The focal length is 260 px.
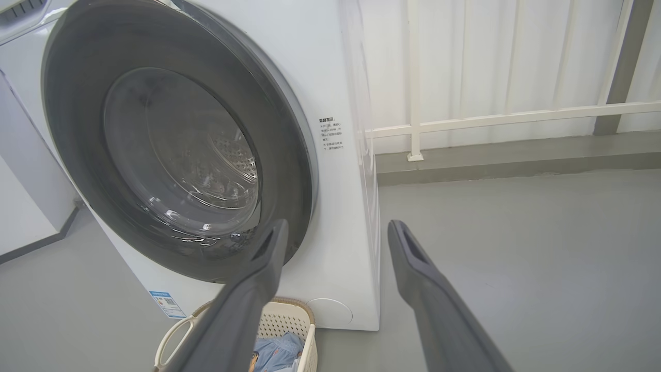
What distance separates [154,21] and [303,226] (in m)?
0.310

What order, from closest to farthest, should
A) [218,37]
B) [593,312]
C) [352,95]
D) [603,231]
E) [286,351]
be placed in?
[218,37], [352,95], [286,351], [593,312], [603,231]

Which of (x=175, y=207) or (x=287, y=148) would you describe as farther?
(x=175, y=207)

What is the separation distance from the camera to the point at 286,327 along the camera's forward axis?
57.2 cm

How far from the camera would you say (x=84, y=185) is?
46.2cm

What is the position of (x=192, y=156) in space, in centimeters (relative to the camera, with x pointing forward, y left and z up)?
(46.0, 24.6, 8.7)

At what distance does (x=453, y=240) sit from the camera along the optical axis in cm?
81.5

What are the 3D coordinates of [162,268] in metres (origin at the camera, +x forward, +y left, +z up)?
(0.585, 0.384, -0.148)

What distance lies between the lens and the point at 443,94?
1.120 metres

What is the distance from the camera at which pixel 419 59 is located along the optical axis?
1.038 meters

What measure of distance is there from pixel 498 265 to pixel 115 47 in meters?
0.920

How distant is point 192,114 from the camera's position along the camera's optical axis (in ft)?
1.346

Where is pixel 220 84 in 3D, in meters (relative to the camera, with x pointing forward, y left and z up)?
(0.319, 0.136, 0.151)

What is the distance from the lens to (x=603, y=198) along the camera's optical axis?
842 mm

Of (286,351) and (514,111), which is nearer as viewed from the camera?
(286,351)

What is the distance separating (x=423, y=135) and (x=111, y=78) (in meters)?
1.211

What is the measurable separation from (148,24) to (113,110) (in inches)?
7.84

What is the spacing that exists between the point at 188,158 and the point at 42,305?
40.20 inches

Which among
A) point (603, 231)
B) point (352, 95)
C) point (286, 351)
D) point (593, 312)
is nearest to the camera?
point (352, 95)

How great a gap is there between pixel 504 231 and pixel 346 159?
712 mm

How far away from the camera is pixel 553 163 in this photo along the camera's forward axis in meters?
1.001

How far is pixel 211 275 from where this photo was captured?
1.644ft

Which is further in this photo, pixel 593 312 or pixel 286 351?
pixel 593 312
